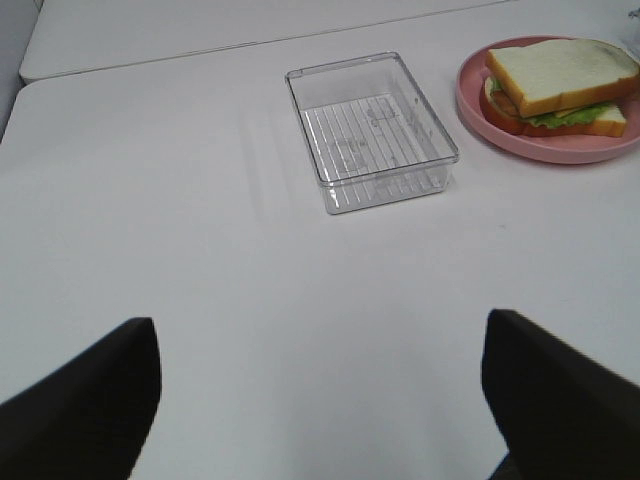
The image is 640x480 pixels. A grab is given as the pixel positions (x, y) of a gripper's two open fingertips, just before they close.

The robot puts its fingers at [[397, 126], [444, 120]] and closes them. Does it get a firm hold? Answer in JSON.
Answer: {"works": true}

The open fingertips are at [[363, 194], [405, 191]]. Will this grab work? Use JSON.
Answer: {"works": false, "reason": "too_narrow"}

